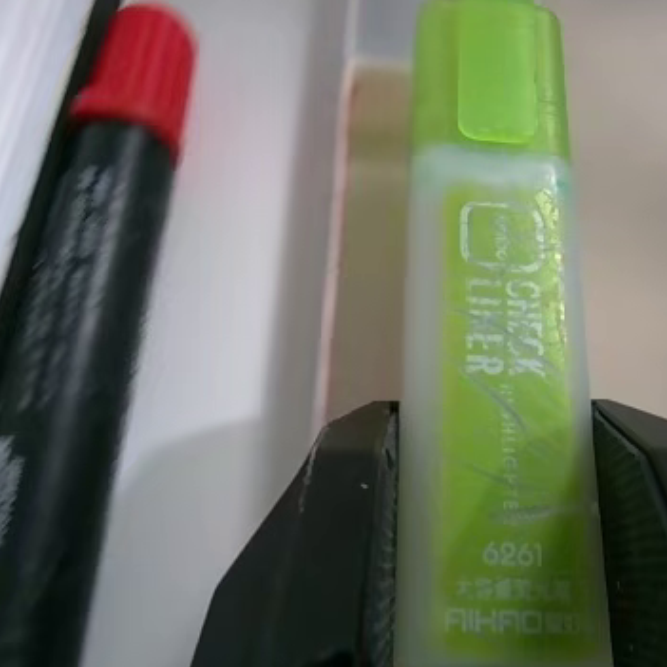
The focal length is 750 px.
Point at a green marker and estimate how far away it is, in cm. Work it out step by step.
Pixel: (500, 331)
Opposite edges: (405, 359), (586, 359)
Size in the image = 586 - 405 = 181 px
Actual size: about 2.2 cm
Distance = focal length * actual size / size in the image = 750 * 2.2 / 181 = 9.1 cm
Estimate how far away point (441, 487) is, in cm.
8.6
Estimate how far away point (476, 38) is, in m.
0.114
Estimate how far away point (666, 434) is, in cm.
8.0
